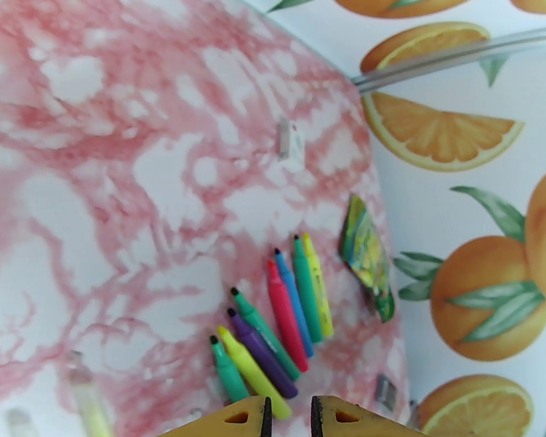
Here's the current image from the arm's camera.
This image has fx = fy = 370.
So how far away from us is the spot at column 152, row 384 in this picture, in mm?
222 mm.
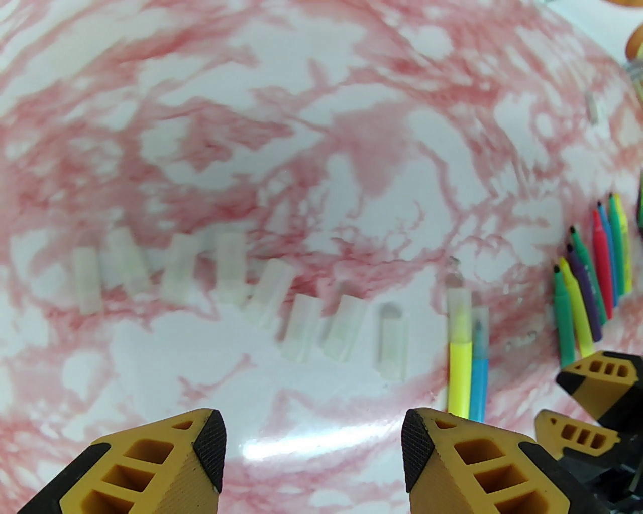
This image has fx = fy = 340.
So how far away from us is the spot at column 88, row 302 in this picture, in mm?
161 mm.
